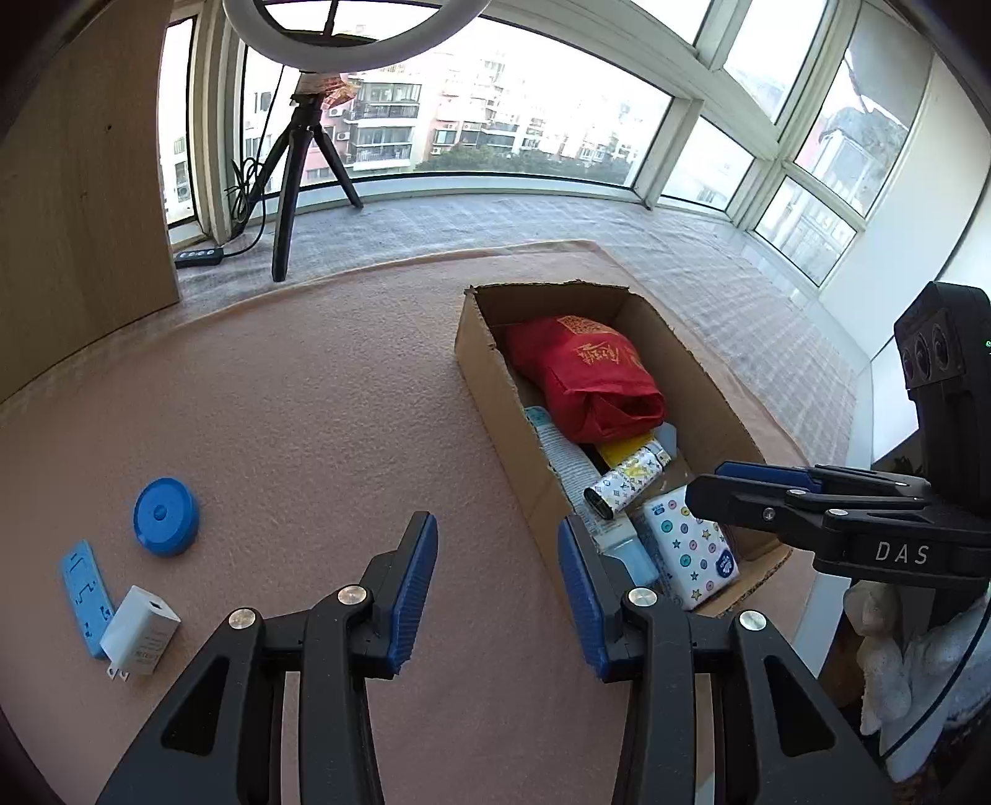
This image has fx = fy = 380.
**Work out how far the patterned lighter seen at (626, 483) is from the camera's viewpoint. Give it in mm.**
216 mm

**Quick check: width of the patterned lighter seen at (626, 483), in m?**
0.023 m

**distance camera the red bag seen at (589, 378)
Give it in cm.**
24.2 cm

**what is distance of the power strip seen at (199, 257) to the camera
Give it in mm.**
303 mm

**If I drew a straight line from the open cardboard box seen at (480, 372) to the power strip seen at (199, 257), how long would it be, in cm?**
36.5 cm

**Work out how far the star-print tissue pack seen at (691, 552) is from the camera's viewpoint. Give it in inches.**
8.2 in

